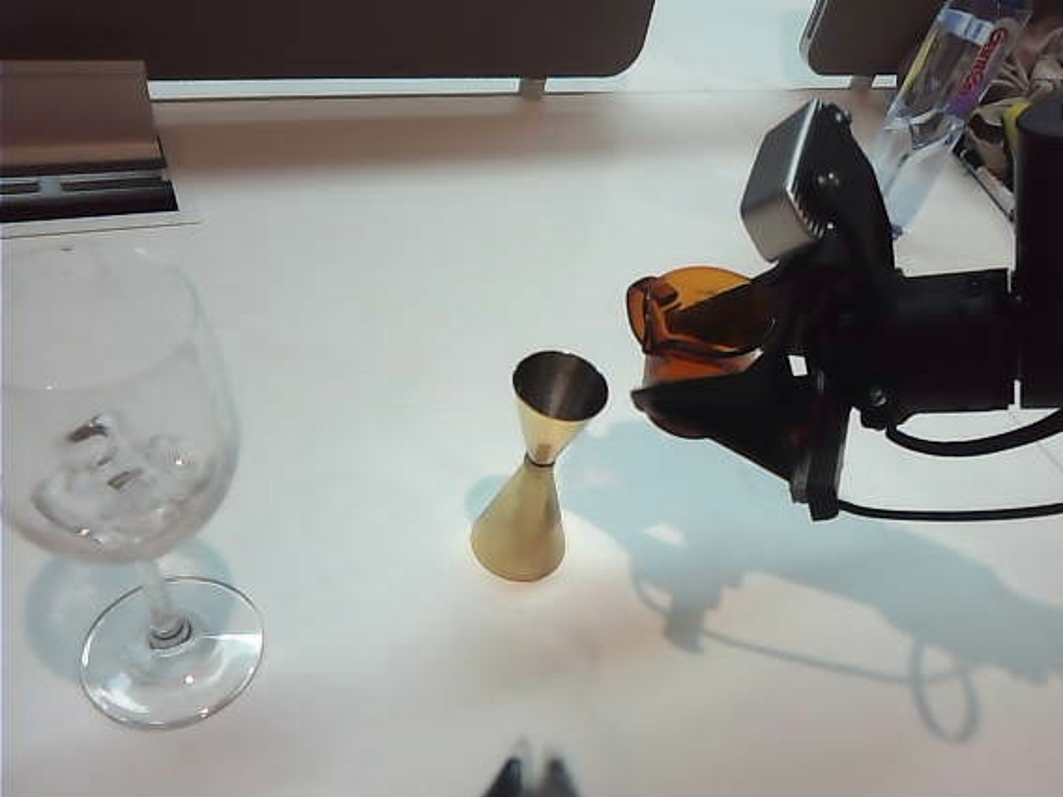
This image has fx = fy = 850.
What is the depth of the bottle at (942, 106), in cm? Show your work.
Actual span ≈ 5.9 cm
Edges: (902, 83), (967, 120)
Apparent span = √((967 − 902)² + (120 − 83)²) = 75 px
Depth = focal length × actual span ÷ apparent span = 850 × 5.9 ÷ 75 = 66.9 cm
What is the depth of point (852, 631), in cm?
47.6
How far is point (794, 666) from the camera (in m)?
0.453
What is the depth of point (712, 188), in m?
0.754
